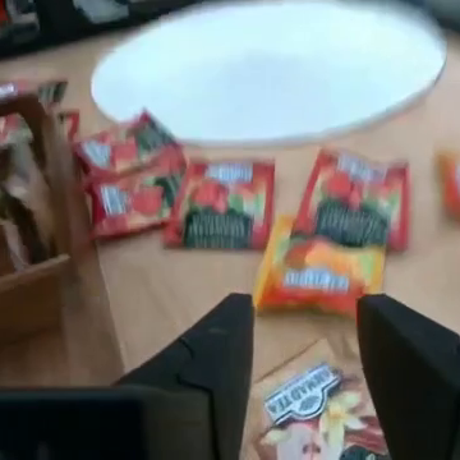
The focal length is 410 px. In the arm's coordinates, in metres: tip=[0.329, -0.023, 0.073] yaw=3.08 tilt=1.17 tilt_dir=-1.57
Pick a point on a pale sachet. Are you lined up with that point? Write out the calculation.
Pale sachet: pixel (309, 403)
Where the gripper would land if lowered vertically: (320, 424)
Gap right in the image: about -0.004 m
Gap up in the image: about 0.009 m
Image right, in the arm's axes = (cos(yaw), sin(yaw)) = (cos(3.08), sin(3.08)) = (-0.998, 0.062)
Image up, in the arm's axes = (-sin(yaw), cos(yaw)) = (-0.062, -0.998)
Move = gap right * image right + gap up * image up = -0.004 * (-0.998, 0.062) + 0.009 * (-0.062, -0.998) = (0.003, -0.009) m
Goal = tip + move = (0.329, -0.023) + (0.003, -0.009) = (0.332, -0.032) m
Length of the move = sqrt(0.003^2 + (-0.009)^2) = 0.009 m
Lined up (within 0.02 m)? 0.009 < 0.02, so yes
